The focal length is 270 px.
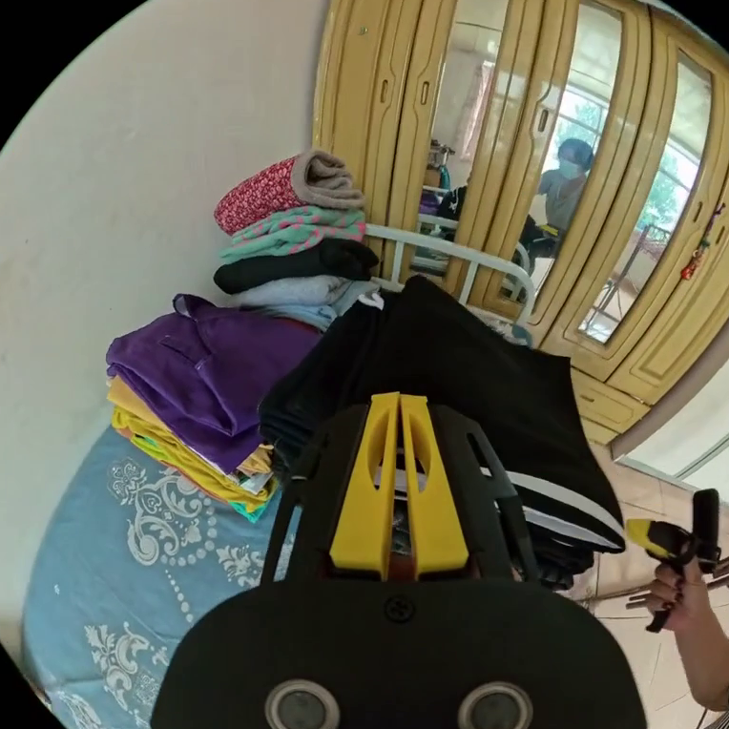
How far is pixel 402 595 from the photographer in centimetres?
4.2

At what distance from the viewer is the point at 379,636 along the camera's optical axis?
1.36 inches

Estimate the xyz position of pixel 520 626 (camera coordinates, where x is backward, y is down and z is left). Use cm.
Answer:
(-3.1, 5.3, -3.1)

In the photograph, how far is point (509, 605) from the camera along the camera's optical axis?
0.035 m

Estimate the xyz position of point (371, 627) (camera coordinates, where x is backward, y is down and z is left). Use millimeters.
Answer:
(-37, 51, 1)

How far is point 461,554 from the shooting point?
5.3 centimetres

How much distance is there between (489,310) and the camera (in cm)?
88.7

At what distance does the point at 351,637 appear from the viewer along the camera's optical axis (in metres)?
0.035

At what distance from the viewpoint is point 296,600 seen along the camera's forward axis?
0.139ft

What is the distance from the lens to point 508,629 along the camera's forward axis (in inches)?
1.23

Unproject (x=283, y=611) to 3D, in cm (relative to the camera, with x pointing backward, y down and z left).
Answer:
(-4.0, 5.1, 1.9)

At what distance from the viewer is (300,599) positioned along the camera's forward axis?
0.043 m
